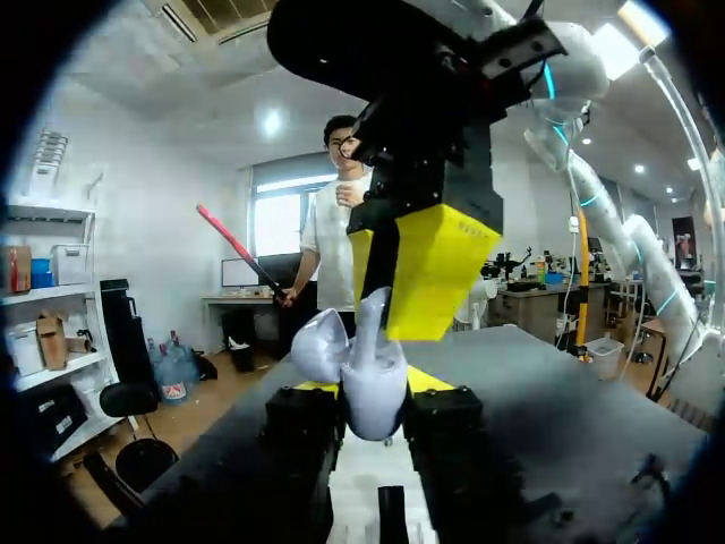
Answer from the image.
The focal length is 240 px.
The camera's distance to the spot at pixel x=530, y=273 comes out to 2.40 meters.
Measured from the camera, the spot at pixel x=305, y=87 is 1.70 meters away.
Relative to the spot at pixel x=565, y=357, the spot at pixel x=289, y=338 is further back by 1.40 meters.
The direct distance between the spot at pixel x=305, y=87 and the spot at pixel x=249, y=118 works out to 0.75 meters.
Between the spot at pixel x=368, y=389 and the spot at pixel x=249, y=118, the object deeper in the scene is the spot at pixel x=249, y=118.
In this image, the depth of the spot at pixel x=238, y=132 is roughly 2.10 meters.
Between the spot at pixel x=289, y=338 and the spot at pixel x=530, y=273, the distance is 2.68 meters.
